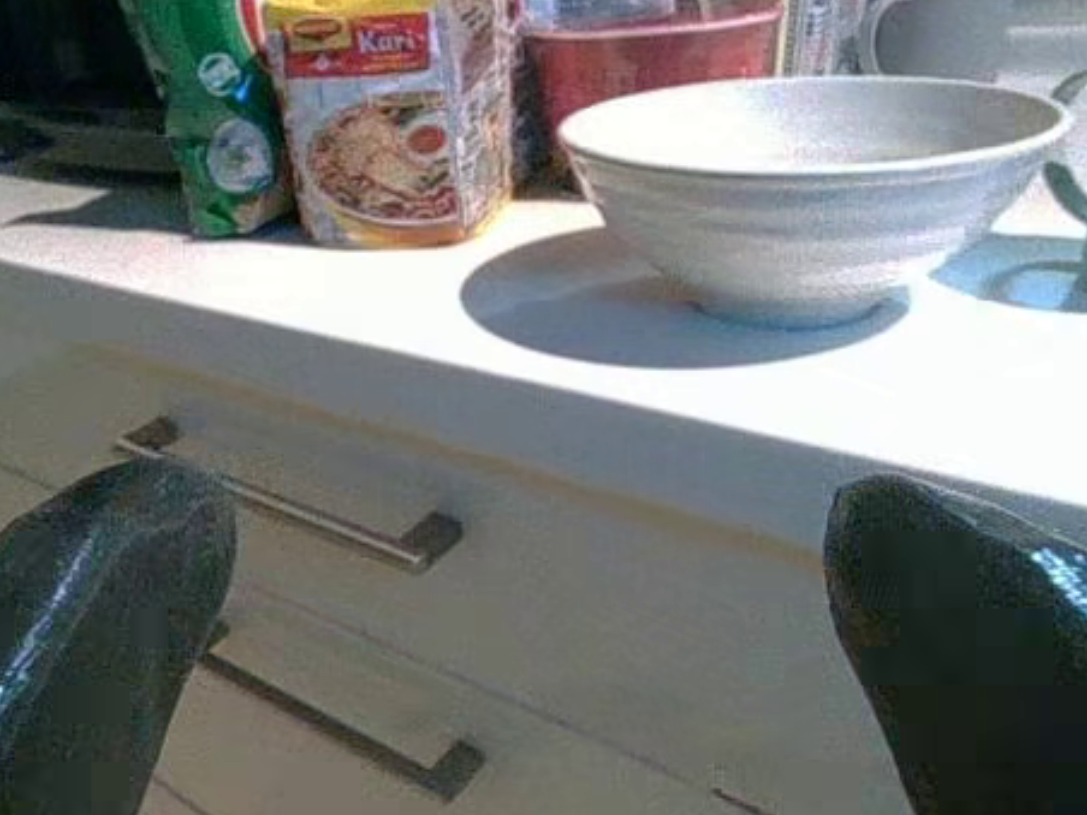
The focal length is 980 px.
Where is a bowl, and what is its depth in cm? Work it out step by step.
Position in the image: (811, 191)
Opposite edges: (590, 200), (1016, 200)
Size in pixels = 1016 − 590 = 426 px
Physical size ≈ 13.2 cm
Distance = focal length × physical size ÷ size in pixels = 980 × 13.2 ÷ 426 = 30.4 cm
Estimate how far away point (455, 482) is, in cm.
37.1
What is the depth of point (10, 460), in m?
0.633
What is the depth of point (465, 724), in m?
0.441
